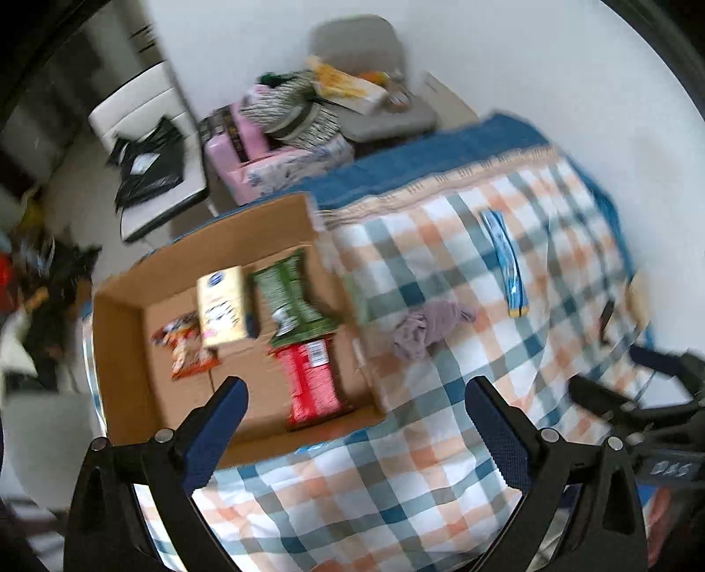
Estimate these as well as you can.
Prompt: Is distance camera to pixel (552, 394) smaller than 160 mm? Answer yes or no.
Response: No

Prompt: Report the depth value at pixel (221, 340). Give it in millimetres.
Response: Approx. 284 mm

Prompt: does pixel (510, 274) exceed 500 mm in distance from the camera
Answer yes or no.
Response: No

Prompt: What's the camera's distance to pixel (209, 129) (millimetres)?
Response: Approx. 759 mm

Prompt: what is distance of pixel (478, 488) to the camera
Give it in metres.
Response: Approx. 0.263 m

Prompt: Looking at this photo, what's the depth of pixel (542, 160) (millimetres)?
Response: Approx. 380 mm

